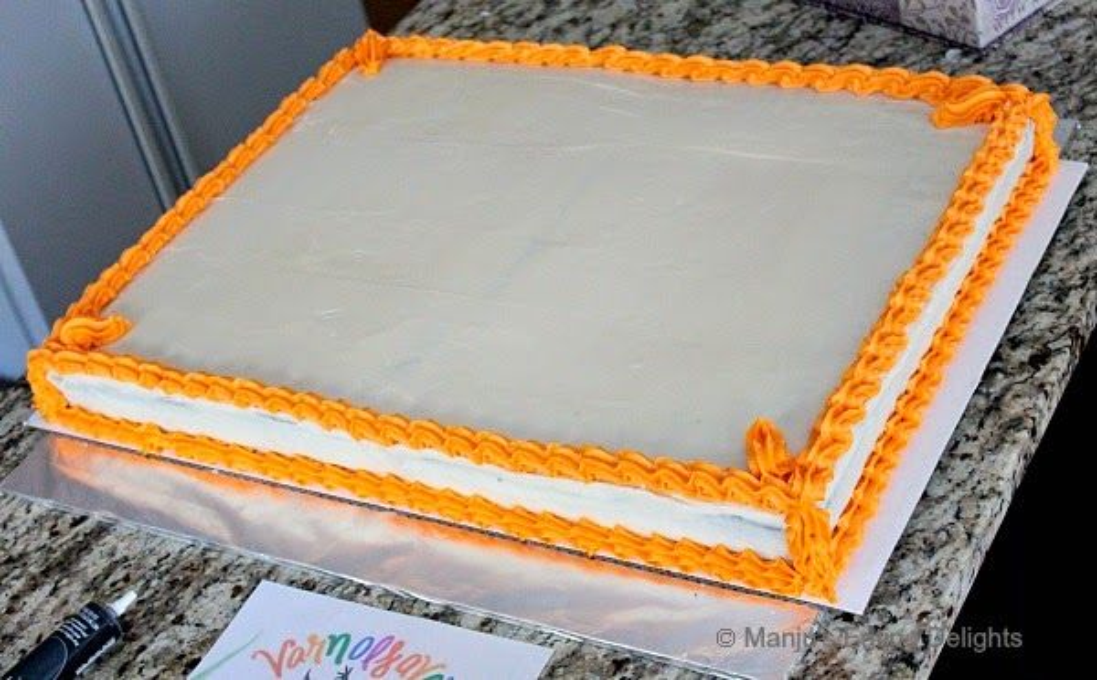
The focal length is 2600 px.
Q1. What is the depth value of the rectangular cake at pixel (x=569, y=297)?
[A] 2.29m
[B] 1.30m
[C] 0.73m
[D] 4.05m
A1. B

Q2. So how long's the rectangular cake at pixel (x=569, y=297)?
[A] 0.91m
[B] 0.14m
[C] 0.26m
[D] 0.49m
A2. D

